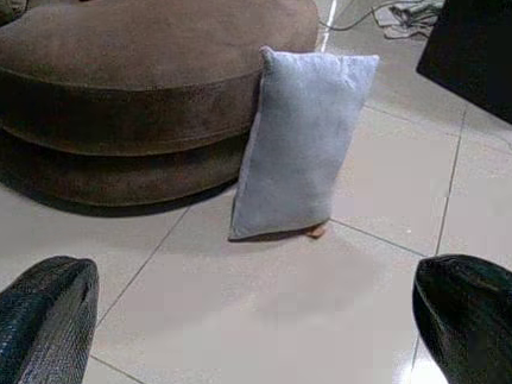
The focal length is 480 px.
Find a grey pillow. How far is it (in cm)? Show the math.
Position in the image: (314, 93)
Endpoints: (288, 230), (320, 53)
Size in the image = sqrt((320 - 288)**2 + (230 - 53)**2) = 180 px
Actual size ~ 36.8 cm
Depth = focal length * actual size / size in the image = 480 * 36.8 / 180 = 98.1 cm
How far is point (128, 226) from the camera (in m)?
1.085
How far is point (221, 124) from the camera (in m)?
0.963
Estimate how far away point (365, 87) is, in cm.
95.6
